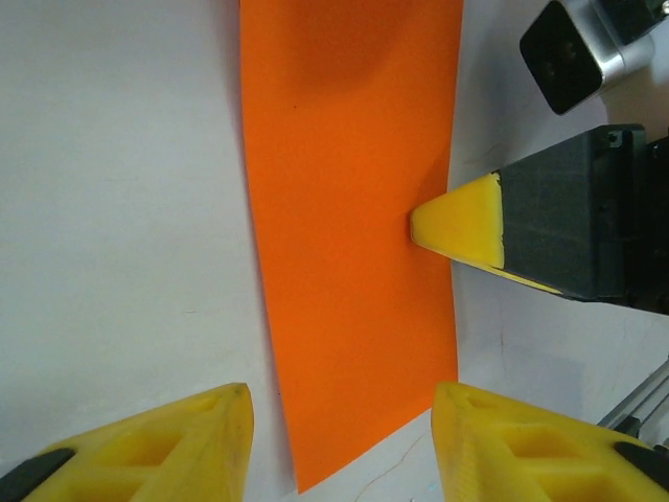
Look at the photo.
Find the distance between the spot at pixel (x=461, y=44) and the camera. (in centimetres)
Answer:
18.4 centimetres
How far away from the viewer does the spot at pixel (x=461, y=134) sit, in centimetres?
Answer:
19.2 centimetres
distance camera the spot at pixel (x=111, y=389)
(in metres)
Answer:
0.107 metres
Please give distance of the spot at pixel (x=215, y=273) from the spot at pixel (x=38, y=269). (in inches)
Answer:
1.7 inches
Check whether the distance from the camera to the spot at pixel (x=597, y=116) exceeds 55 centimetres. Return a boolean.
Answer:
False
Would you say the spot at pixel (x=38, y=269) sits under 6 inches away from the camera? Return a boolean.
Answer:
True
